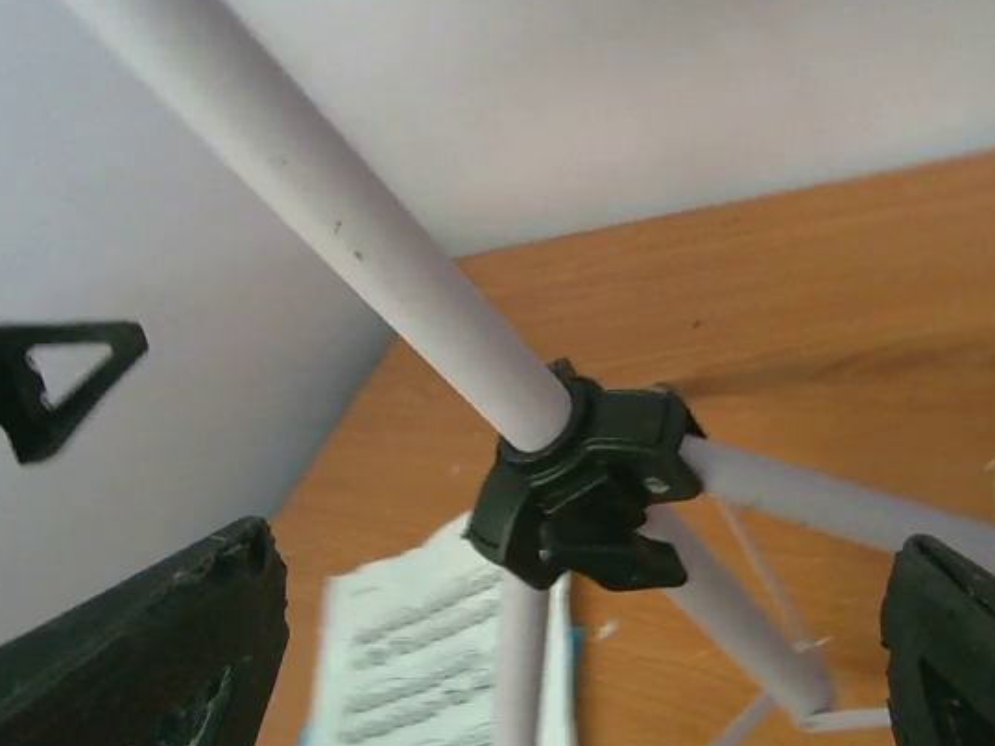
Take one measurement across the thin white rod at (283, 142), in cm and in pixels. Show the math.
Real size: about 1.8 cm
Edge pixels: (246, 179), (317, 109)
Size in the image = sqrt((317 - 246)^2 + (179 - 109)^2) = 100 px
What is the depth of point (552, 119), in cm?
66.5
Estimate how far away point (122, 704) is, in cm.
6.5
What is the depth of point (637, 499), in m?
0.171
